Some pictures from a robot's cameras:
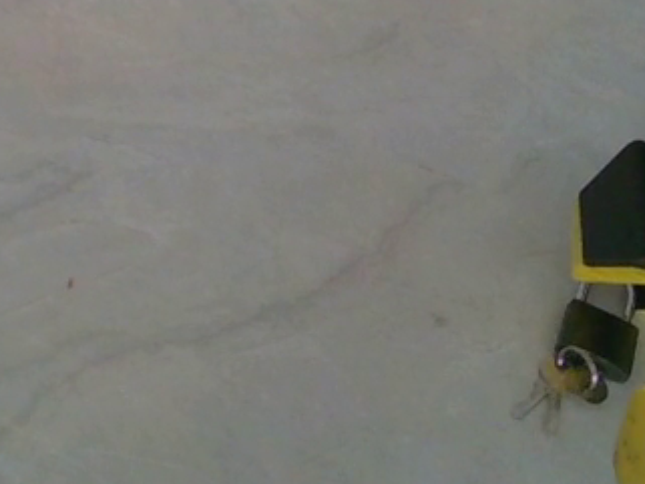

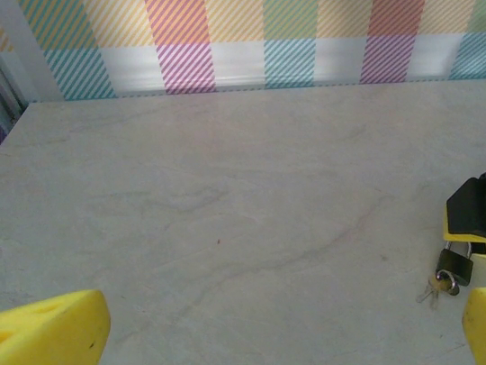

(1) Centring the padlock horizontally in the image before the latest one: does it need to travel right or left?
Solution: left
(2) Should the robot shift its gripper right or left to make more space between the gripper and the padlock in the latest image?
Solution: left
